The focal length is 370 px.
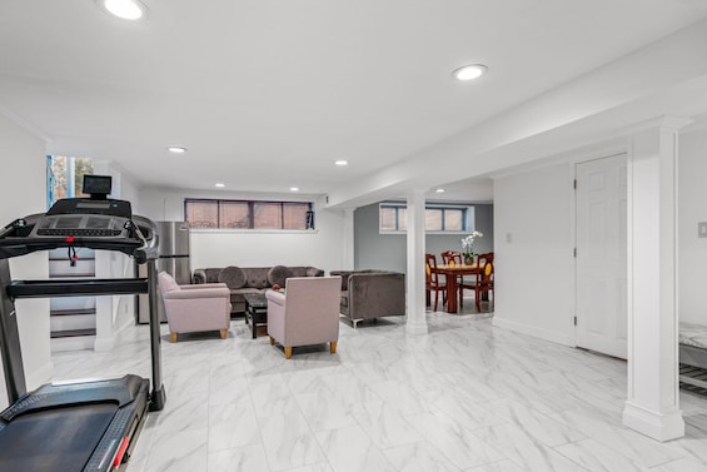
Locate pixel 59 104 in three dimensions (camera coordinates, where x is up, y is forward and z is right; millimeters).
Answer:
(933, 2604, -2095)

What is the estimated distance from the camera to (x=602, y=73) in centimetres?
216

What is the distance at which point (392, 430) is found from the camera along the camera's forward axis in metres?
2.44

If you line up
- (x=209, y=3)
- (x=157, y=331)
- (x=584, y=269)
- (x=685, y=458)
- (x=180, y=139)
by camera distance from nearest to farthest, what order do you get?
(x=209, y=3)
(x=685, y=458)
(x=157, y=331)
(x=180, y=139)
(x=584, y=269)

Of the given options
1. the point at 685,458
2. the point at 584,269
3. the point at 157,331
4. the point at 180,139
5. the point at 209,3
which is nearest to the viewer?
the point at 209,3

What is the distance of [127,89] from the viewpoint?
2.39 metres

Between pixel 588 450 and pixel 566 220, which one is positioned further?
pixel 566 220

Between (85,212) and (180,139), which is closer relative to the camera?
(85,212)

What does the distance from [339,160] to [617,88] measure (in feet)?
9.48

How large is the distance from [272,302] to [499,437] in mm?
2748

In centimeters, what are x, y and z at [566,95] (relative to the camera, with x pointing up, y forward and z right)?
(86, 237, 130)

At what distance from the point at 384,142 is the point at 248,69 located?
5.94ft

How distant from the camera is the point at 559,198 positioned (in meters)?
4.66

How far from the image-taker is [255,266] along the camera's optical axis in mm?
7250

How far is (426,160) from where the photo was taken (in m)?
3.95

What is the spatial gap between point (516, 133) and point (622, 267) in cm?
232

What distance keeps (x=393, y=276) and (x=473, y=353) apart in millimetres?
1745

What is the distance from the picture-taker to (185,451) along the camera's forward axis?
2.16 metres

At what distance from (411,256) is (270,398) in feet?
9.33

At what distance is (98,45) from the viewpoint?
185 cm

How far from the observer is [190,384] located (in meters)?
3.18

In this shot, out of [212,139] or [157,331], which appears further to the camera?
[212,139]

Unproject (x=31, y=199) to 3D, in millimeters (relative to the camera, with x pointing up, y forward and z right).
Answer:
(307, 3079, -2731)
